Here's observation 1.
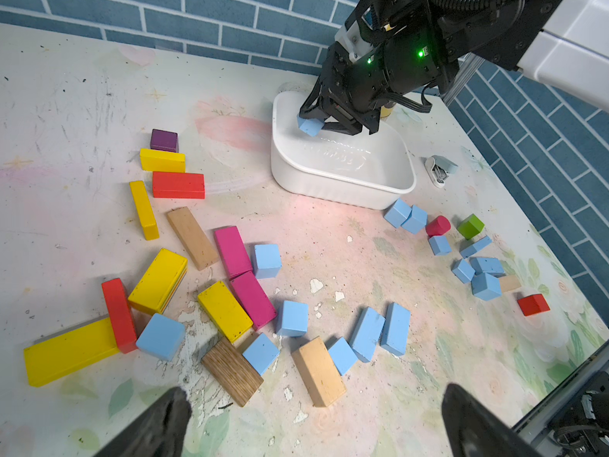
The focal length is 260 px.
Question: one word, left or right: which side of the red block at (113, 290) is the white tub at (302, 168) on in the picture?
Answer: Right

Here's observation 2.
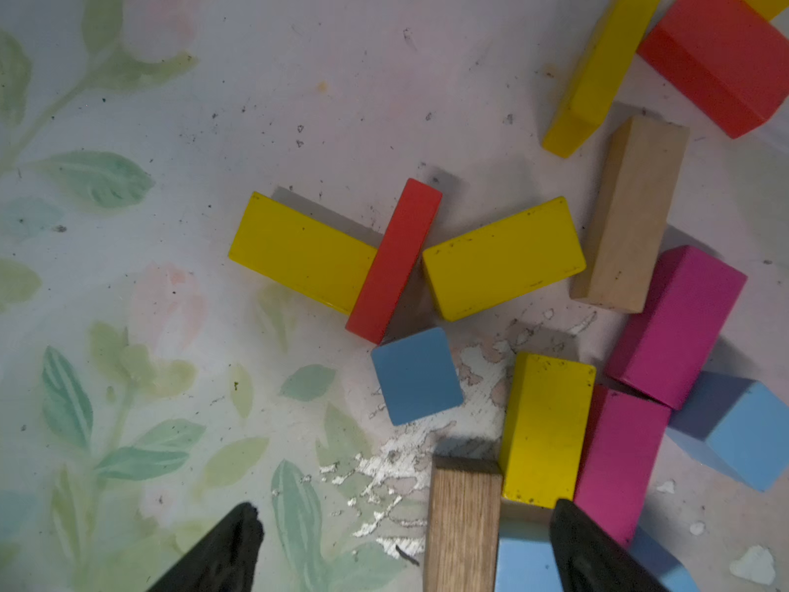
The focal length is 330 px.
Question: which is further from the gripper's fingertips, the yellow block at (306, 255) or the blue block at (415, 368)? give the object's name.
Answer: The yellow block

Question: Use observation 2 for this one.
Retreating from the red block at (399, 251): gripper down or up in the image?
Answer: Down

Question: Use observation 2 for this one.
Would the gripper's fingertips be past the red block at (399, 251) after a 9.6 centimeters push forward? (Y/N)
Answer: Y

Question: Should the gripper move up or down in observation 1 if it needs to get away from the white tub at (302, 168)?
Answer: Down

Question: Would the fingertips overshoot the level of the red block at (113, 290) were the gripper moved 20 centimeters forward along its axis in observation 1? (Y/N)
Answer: Y

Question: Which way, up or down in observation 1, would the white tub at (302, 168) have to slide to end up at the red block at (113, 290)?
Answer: Down

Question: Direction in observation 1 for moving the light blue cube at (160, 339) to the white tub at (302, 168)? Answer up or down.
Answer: Up

